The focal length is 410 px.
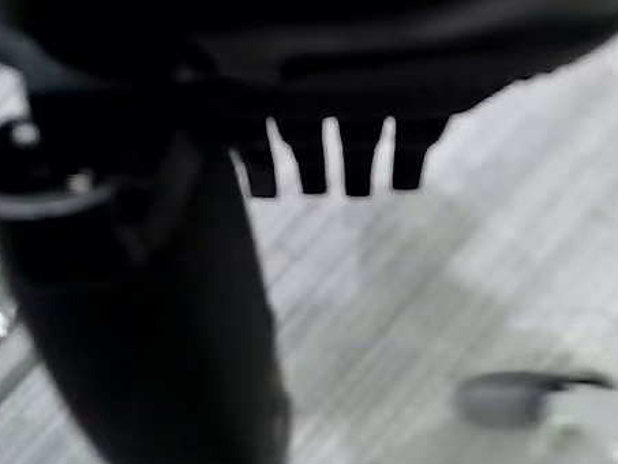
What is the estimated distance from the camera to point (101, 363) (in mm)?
86

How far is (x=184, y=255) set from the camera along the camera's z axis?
8.4 centimetres

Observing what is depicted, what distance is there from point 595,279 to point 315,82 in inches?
23.88

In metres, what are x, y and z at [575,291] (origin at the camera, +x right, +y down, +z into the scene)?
(0.363, 0.081, 0.534)

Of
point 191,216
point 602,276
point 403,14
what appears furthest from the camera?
point 602,276

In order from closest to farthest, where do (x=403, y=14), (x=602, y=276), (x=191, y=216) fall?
1. (x=403, y=14)
2. (x=191, y=216)
3. (x=602, y=276)

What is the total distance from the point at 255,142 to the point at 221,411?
0.209 ft

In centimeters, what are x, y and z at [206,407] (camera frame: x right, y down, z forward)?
(-2.3, 3.9, 9.8)

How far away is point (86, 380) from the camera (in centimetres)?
8.9

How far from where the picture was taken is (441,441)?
1.831 feet

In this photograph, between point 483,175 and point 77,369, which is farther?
point 483,175

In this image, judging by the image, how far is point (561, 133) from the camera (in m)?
0.567

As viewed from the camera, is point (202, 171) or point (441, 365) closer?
point (202, 171)

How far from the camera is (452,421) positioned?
0.558 metres

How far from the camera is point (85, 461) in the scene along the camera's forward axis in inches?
24.62

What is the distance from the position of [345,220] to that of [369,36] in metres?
0.591

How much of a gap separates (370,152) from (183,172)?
72mm

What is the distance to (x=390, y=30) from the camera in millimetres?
60

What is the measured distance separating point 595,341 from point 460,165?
30.0cm

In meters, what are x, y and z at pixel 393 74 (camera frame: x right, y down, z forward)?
(0.015, -0.027, 0.069)

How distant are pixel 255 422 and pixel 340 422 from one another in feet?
1.782

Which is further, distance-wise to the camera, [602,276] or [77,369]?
[602,276]

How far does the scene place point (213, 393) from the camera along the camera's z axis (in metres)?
0.098
